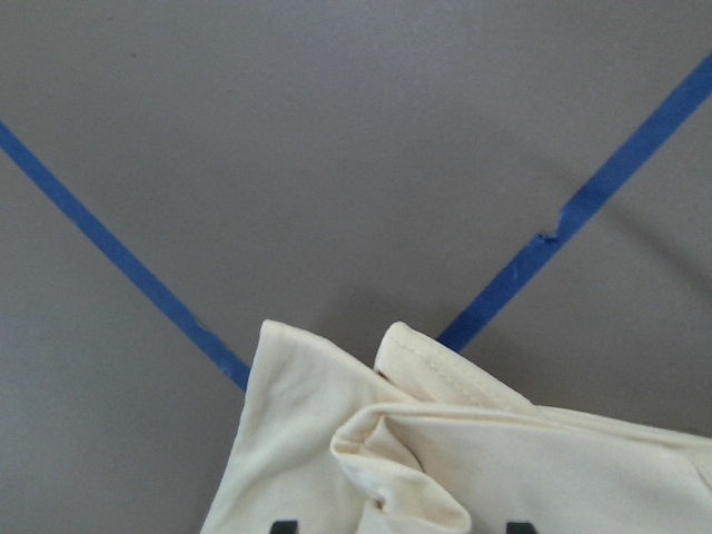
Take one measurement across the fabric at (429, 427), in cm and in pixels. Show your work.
Physical size: about 15.2 cm
Edges: (239, 427), (651, 427)
Size in the image = 651 - 239 = 412 px
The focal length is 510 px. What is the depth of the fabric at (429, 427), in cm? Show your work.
Distance from the camera = focal length * physical size / size in the image = 510 * 15.2 / 412 = 18.8 cm
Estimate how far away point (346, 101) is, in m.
0.21
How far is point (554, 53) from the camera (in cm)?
18.4
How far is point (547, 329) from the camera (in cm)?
19.0
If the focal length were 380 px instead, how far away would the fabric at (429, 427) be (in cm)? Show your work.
Distance from the camera = focal length * physical size / size in the image = 380 * 15.2 / 412 = 14.0 cm
